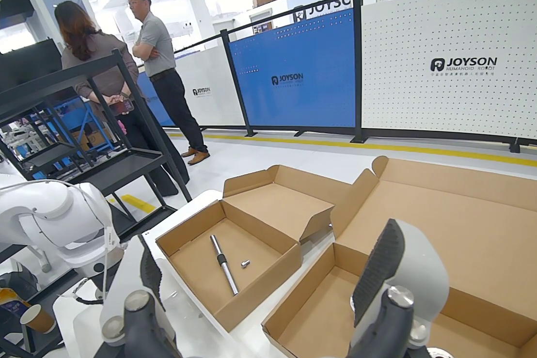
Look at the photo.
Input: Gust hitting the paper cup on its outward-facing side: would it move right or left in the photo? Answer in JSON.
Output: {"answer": "right"}
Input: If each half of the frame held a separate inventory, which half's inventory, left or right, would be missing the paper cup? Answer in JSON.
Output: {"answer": "right"}
